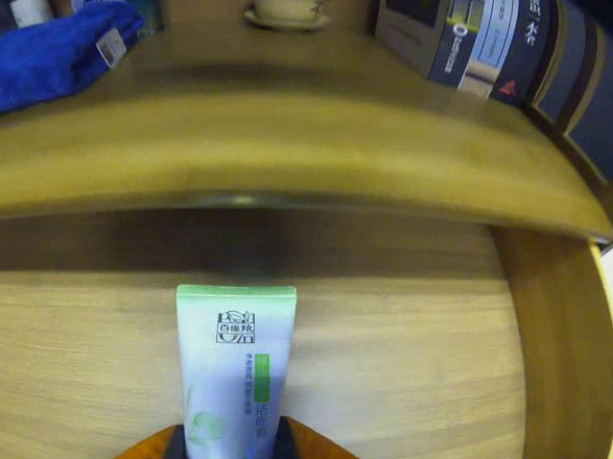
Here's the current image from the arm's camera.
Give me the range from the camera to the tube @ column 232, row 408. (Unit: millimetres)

103 millimetres

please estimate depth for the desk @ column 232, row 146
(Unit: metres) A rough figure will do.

0.17 metres

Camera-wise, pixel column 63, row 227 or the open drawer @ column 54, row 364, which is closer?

the open drawer @ column 54, row 364

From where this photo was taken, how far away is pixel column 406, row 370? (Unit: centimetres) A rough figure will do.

23 centimetres

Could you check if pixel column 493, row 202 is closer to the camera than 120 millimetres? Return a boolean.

false

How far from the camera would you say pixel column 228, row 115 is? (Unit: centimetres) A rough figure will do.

19 centimetres

